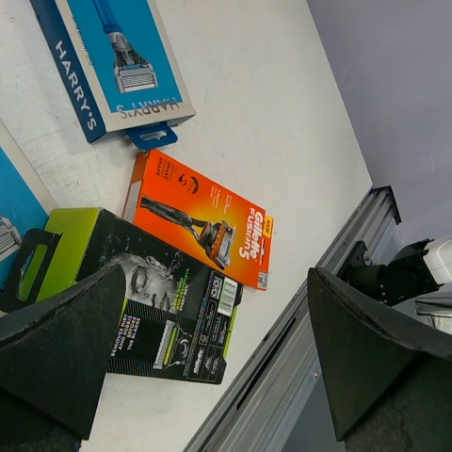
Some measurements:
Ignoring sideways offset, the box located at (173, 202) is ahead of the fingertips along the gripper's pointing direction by 0.166 metres.
